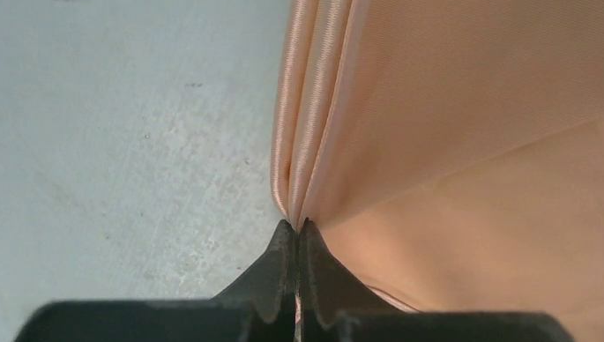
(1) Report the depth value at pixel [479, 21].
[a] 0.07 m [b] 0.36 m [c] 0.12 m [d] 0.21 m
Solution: c
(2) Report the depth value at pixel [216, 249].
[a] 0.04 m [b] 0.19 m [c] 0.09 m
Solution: b
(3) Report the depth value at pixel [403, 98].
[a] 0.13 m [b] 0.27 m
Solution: a
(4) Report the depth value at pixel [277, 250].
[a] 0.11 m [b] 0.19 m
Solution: a
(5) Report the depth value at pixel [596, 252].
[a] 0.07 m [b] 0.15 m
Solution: b
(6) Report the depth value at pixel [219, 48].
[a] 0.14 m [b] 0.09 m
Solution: a
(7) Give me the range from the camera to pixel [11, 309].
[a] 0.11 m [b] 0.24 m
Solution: b
